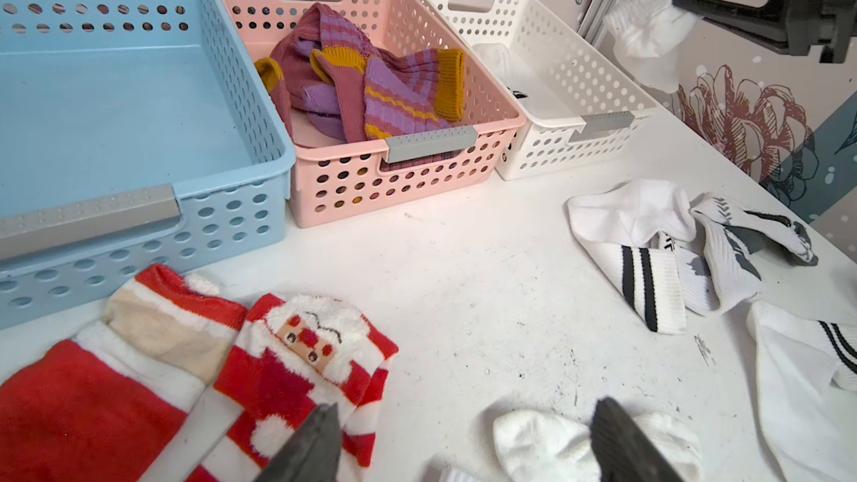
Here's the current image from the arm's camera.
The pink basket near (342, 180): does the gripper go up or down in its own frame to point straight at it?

down

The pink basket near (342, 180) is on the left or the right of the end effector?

left

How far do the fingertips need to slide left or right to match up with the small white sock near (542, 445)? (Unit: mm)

right 47 mm

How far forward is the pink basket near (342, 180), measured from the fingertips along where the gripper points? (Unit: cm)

approximately 19.7 cm

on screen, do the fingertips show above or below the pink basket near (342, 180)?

below

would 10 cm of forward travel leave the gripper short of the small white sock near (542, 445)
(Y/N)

N

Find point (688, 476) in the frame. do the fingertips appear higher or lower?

higher

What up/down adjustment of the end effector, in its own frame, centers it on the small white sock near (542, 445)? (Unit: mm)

down 137 mm

